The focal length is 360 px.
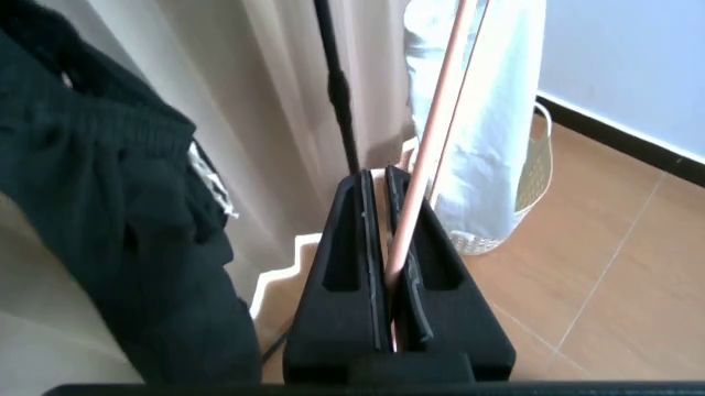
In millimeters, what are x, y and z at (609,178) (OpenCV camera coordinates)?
(991, -75, 1353)

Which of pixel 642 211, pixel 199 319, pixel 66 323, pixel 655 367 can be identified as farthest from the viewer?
pixel 642 211

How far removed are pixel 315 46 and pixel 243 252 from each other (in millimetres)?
627

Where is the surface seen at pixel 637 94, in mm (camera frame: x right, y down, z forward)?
(988, -359, 1218)

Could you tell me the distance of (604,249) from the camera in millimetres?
1202

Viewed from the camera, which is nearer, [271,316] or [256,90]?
[256,90]

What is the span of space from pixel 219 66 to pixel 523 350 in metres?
1.10

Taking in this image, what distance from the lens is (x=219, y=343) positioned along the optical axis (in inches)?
13.81

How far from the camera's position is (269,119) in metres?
0.85

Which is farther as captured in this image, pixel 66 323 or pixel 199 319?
pixel 66 323

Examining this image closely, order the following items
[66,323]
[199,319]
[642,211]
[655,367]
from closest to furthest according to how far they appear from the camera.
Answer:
[199,319] < [66,323] < [655,367] < [642,211]

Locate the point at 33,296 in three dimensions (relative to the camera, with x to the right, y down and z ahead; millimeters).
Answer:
(-568, 177, 640)

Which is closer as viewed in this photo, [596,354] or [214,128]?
[214,128]

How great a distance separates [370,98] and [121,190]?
3.014ft

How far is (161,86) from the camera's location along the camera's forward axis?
2.038ft

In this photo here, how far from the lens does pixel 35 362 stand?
73.0 cm

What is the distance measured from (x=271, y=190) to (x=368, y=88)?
16.40 inches

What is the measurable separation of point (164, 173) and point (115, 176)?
6.1 centimetres

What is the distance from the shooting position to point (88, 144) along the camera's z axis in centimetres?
27.1

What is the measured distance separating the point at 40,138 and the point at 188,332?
189 millimetres

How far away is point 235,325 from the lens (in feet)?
1.23

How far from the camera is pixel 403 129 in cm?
131.9

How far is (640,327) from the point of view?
3.438 ft
